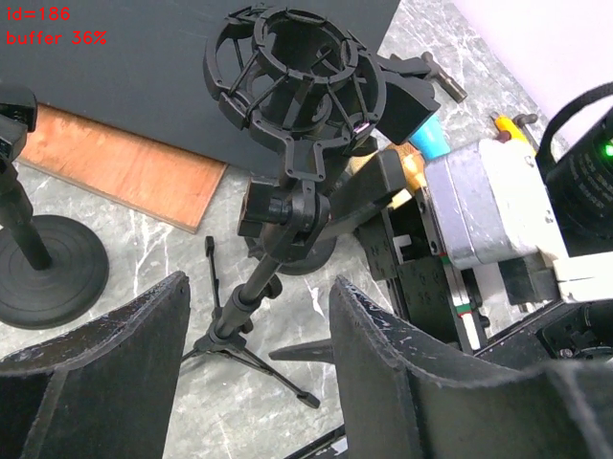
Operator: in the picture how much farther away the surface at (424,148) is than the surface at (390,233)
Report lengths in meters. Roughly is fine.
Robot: 0.36
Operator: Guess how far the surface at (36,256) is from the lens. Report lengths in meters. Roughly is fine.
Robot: 0.33
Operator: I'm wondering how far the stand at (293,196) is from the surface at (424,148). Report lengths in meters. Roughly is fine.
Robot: 0.48
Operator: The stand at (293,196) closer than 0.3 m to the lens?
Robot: Yes.
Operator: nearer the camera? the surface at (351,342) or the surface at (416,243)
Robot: surface at (351,342)
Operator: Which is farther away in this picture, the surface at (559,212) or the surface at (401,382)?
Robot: surface at (559,212)
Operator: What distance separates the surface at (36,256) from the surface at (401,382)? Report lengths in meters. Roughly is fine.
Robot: 0.35
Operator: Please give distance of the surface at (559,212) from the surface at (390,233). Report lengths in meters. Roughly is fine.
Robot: 0.08
